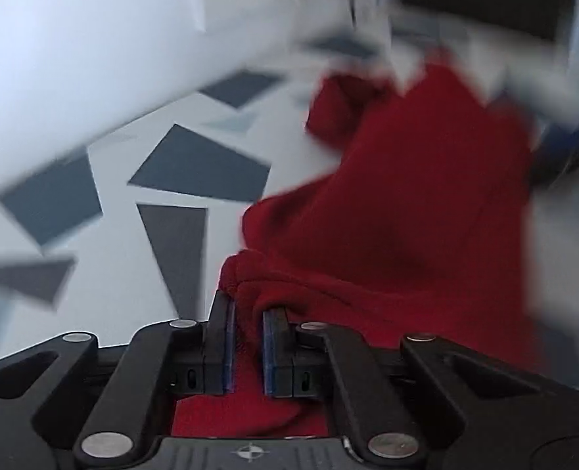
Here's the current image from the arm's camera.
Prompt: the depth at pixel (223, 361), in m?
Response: approximately 0.099m

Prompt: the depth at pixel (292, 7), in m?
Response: approximately 0.625m

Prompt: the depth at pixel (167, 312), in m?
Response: approximately 0.302m

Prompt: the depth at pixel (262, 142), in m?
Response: approximately 0.456m

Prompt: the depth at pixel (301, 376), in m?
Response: approximately 0.099m

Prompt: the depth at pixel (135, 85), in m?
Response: approximately 0.497m

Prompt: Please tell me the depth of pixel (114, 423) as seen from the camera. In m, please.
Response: approximately 0.065m

